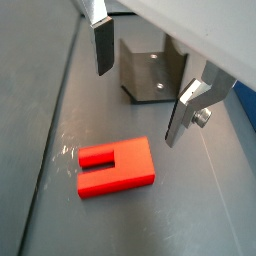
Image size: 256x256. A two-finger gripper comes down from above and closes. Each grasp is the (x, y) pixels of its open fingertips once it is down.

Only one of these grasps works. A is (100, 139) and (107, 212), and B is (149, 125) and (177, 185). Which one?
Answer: A

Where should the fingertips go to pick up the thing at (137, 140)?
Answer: [[113, 209], [117, 137]]

